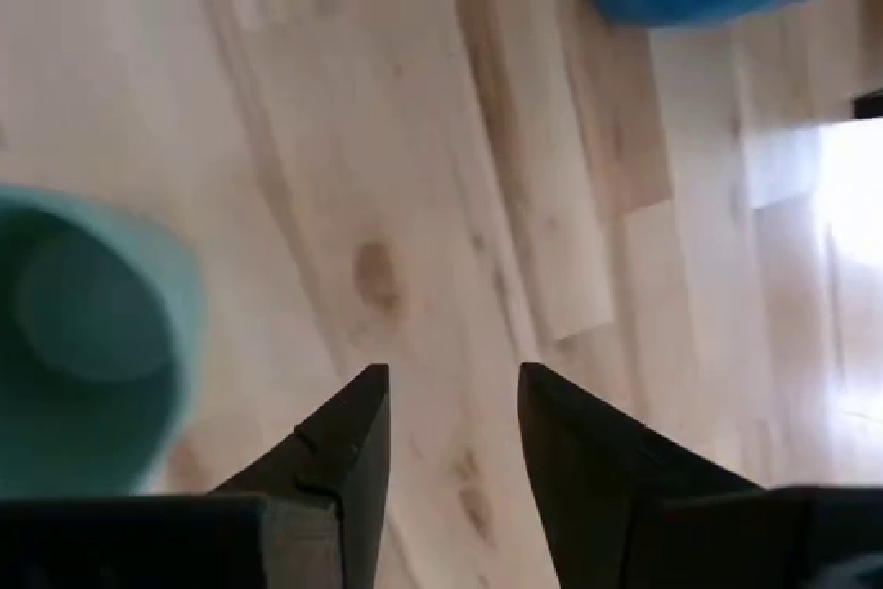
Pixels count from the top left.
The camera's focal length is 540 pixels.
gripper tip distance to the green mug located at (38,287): 184 mm
